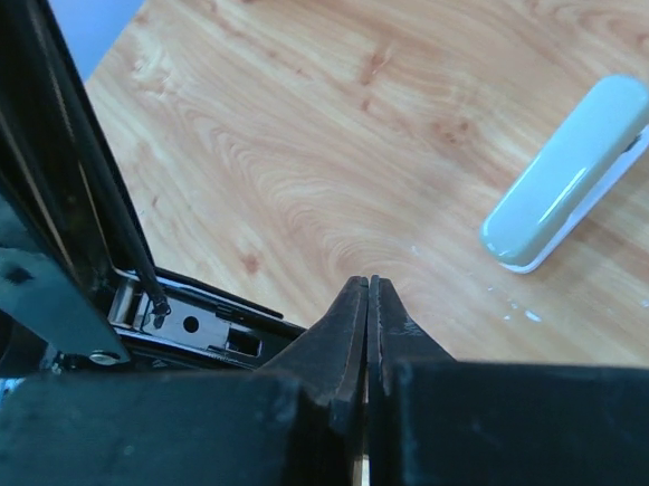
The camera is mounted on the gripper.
longest side of the stapler at [600, 141]	4.0 inches
the stapler at [600, 141] depth value	8.6 inches
